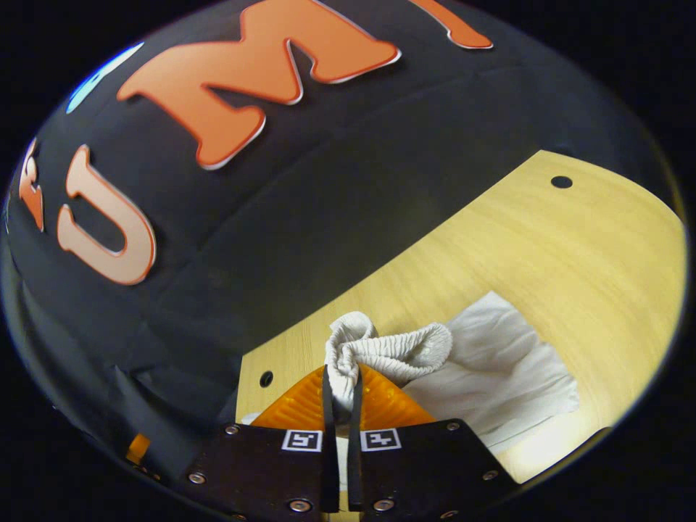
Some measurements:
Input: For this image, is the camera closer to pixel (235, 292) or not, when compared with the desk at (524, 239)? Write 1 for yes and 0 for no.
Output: 0
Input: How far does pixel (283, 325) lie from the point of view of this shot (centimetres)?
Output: 60.4 cm
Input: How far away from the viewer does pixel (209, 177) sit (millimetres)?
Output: 364 mm
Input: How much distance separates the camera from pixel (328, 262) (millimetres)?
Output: 537 mm
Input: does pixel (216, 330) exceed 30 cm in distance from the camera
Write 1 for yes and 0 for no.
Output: 1
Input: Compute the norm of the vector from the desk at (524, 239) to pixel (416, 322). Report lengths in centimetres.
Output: 27.9 cm
